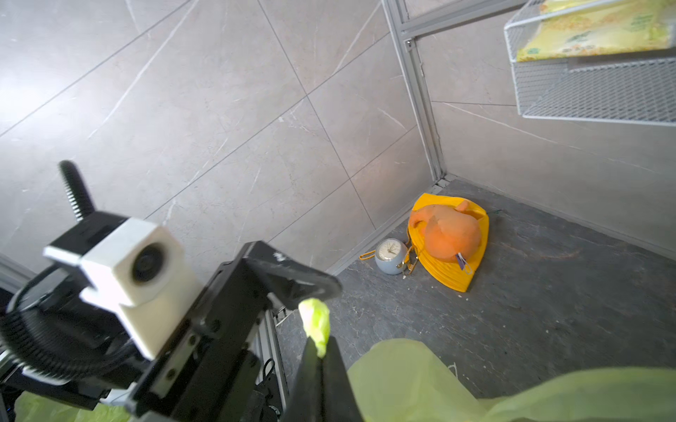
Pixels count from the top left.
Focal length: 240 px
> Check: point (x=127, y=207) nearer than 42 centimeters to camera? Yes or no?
no
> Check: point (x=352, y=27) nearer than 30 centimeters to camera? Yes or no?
no
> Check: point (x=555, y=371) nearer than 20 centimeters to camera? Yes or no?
no
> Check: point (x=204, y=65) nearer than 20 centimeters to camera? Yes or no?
no
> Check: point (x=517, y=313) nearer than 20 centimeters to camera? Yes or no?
no
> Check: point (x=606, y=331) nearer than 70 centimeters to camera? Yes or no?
yes
